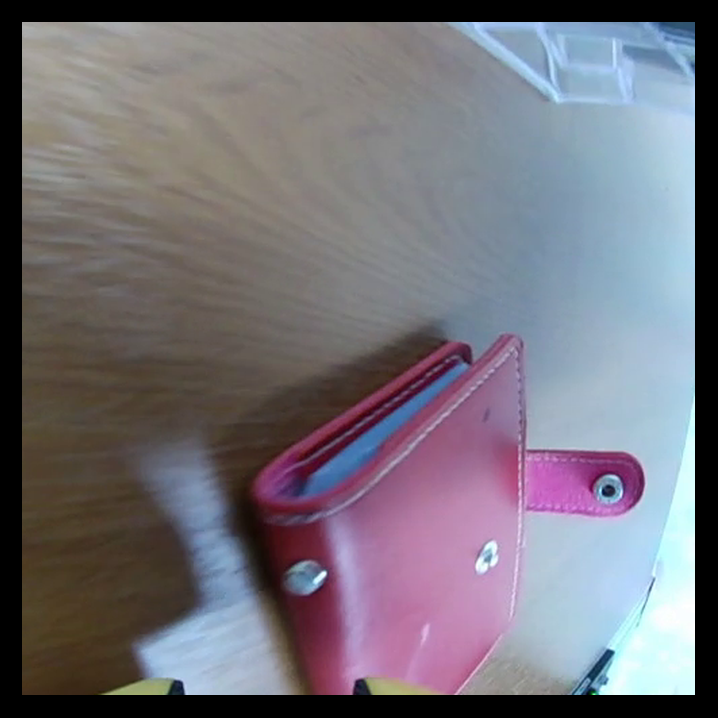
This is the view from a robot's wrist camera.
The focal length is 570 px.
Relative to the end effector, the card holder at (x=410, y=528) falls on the right.
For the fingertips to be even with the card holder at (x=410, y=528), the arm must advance 29 mm.
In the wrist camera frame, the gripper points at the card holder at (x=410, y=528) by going up.
